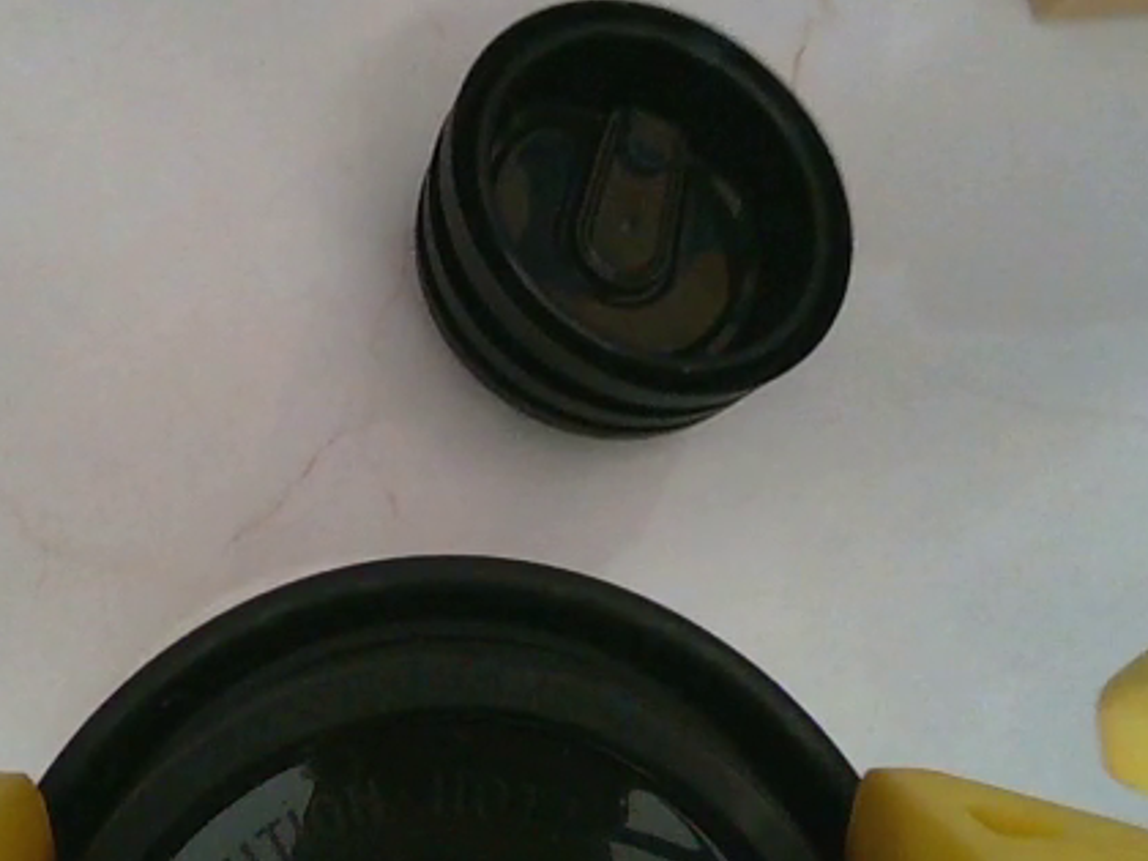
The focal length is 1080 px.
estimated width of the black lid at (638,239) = 8.9 cm
